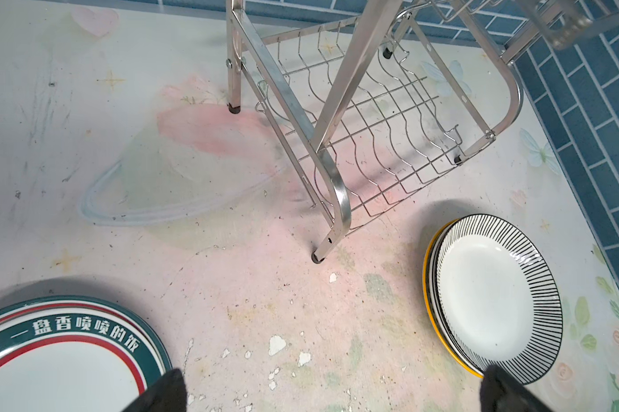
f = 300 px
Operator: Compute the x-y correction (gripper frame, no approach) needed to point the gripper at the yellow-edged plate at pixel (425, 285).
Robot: right by 117 millimetres and down by 174 millimetres
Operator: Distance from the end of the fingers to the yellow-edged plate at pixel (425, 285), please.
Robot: 313 millimetres
